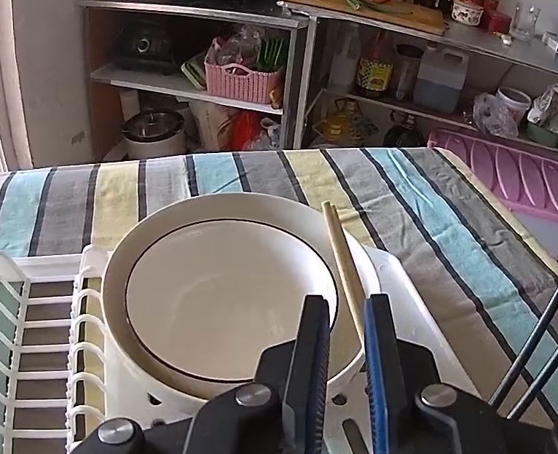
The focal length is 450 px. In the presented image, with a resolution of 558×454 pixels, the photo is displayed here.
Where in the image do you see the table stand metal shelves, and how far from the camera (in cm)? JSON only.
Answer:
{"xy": [283, 24], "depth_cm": 106.0}

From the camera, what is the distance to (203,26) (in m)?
1.309

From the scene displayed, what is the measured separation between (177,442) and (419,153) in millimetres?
514

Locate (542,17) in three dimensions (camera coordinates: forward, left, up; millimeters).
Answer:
(1205, -875, 709)

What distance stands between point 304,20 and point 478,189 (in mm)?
773

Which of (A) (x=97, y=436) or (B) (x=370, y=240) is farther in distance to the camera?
(B) (x=370, y=240)

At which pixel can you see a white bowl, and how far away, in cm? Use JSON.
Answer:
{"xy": [218, 294], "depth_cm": 26.8}

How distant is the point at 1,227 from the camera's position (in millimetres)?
366

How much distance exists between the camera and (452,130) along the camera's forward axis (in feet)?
4.757

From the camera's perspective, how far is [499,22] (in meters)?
1.184

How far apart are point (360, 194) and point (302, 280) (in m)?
0.213

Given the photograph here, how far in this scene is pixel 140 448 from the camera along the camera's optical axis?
7.1 cm

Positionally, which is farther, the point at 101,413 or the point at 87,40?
the point at 87,40

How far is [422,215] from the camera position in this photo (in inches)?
17.14

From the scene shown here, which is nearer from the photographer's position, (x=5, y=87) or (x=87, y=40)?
(x=5, y=87)

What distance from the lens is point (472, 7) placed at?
1155mm

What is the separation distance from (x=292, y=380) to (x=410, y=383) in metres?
0.024

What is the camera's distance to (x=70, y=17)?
116.4 centimetres

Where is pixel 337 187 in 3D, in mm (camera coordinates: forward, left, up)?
(459, -60, 40)
